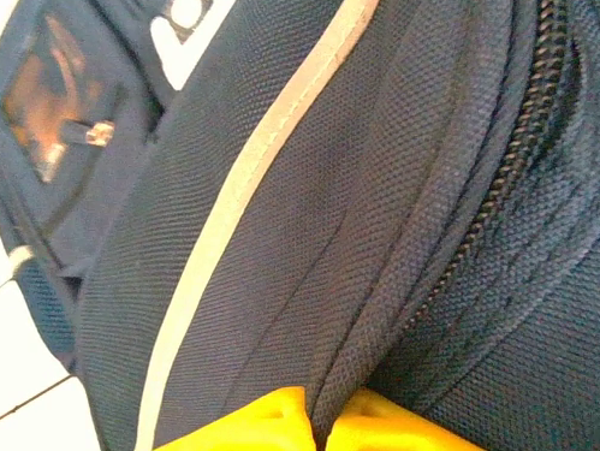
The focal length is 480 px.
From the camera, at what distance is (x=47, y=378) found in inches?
14.29

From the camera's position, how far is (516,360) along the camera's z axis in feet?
0.249

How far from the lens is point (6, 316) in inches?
15.59

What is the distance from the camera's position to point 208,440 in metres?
0.070

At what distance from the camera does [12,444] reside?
37.6 cm

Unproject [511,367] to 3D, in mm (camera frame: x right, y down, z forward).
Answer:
(35, 23, 76)

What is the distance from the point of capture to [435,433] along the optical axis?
0.232 feet

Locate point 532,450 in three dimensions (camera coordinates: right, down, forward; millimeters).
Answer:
(38, 37, 75)

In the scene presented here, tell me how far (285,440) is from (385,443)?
15 mm

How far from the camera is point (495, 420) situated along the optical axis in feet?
0.252

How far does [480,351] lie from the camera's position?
77 millimetres

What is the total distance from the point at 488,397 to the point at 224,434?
0.143ft

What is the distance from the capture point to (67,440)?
1.134 feet

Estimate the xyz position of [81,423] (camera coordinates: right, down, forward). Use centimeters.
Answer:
(-15.8, 14.3, 34.0)
